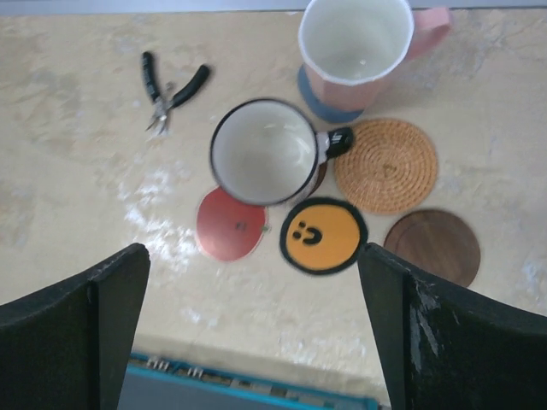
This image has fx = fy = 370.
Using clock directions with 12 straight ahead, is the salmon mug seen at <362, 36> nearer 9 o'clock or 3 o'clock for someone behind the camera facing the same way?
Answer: 3 o'clock
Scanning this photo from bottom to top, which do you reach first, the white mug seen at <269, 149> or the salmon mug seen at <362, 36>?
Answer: the white mug
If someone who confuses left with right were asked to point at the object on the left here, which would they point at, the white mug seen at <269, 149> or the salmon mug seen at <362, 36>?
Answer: the salmon mug
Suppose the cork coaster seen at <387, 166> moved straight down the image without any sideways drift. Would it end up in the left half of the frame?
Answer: no
